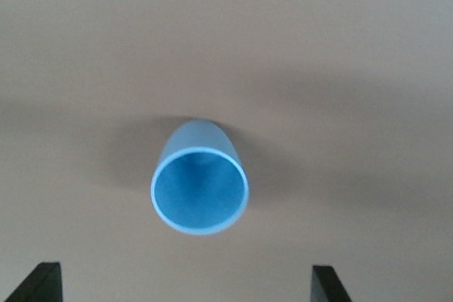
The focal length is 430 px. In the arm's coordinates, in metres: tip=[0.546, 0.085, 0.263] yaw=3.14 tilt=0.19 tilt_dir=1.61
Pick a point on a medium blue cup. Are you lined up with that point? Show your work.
Medium blue cup: pixel (199, 189)
Spot straight below the gripper: (202, 99)
Error right in the image: about -0.004 m
Error up in the image: about -0.077 m
Image right, in the arm's axes = (cos(yaw), sin(yaw)) = (cos(3.14), sin(3.14)) = (-1.000, 0.002)
Image up, in the arm's axes = (-sin(yaw), cos(yaw)) = (-0.002, -1.000)
Move = error right * image right + error up * image up = -0.004 * (-1.000, 0.002) + (-0.077) * (-0.002, -1.000) = (0.004, 0.077) m
Goal = tip + move = (0.546, 0.085) + (0.004, 0.077) = (0.550, 0.162) m
Distance to move = sqrt(0.004^2 + 0.077^2) = 0.077 m
Lined up (within 0.02 m)? 0.077 >= 0.02, so no
